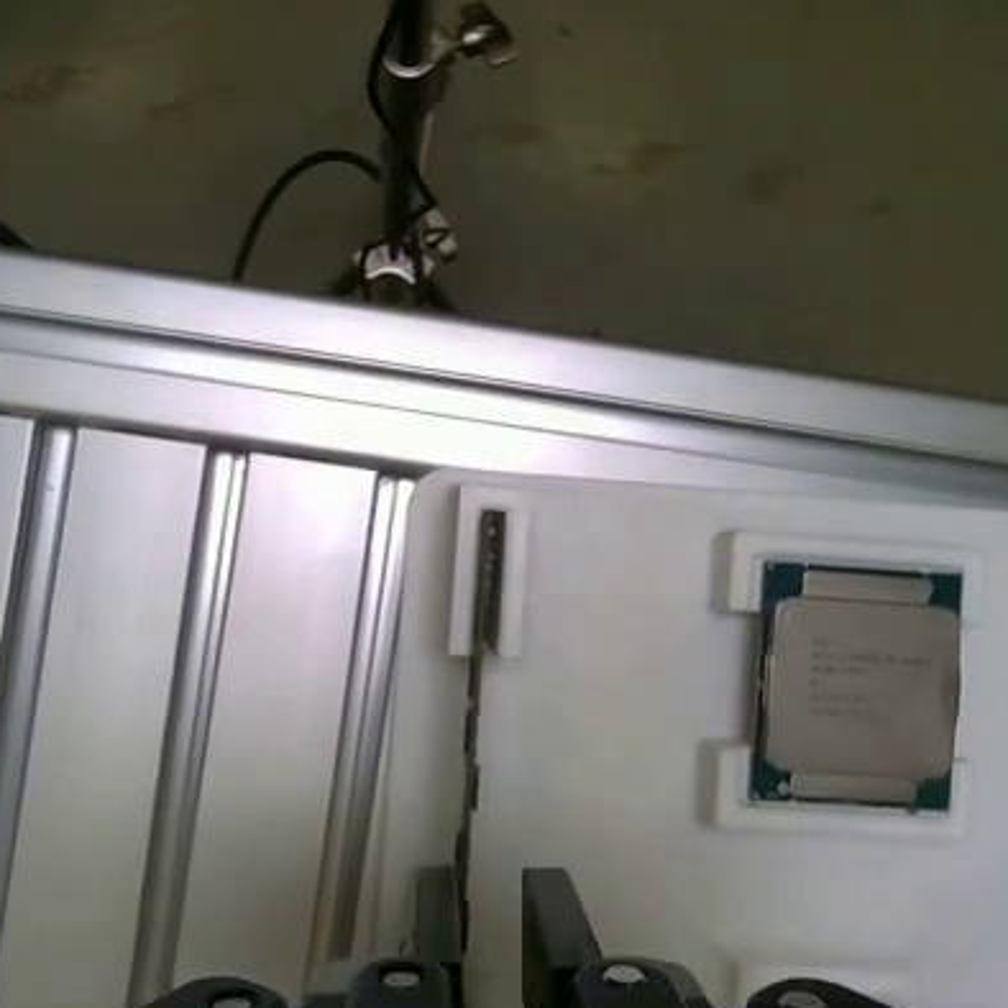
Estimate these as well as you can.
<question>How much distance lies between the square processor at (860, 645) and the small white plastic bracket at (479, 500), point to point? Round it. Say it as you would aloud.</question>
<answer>Four inches</answer>
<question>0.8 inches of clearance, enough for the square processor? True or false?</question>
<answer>False</answer>
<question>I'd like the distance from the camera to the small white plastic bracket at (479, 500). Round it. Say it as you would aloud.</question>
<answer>Eight inches</answer>
